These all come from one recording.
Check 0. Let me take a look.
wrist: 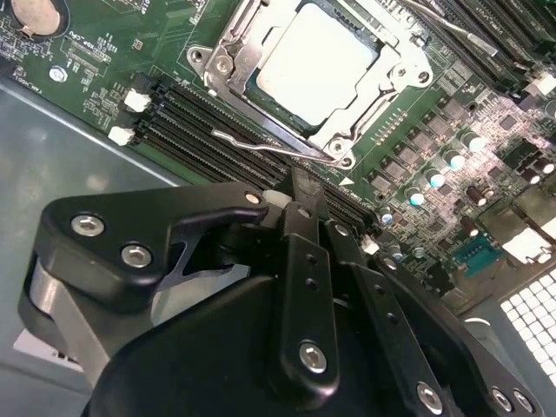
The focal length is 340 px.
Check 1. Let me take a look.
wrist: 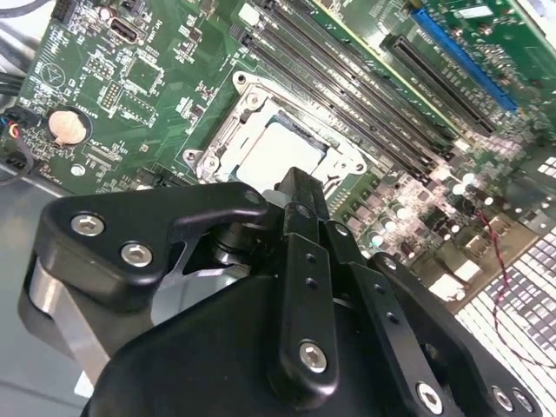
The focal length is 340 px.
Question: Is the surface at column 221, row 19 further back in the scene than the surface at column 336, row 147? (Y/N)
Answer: N

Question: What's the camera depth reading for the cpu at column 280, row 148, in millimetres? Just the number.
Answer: 212

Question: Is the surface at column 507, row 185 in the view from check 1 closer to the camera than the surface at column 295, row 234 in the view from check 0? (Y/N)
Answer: N

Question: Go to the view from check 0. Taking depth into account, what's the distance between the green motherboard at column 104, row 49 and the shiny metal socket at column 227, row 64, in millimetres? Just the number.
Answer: 60

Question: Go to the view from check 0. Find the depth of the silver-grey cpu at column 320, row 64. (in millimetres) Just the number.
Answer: 159

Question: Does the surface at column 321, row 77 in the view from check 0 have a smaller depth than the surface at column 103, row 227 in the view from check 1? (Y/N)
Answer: N

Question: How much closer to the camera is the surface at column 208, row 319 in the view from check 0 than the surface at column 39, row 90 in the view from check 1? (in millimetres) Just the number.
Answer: 124

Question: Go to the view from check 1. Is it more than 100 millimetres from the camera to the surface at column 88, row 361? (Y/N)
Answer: N

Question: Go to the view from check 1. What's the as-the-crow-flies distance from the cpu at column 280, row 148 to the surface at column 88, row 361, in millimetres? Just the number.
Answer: 165

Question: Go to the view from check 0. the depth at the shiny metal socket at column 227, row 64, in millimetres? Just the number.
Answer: 162

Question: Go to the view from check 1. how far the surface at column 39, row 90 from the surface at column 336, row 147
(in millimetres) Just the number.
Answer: 178

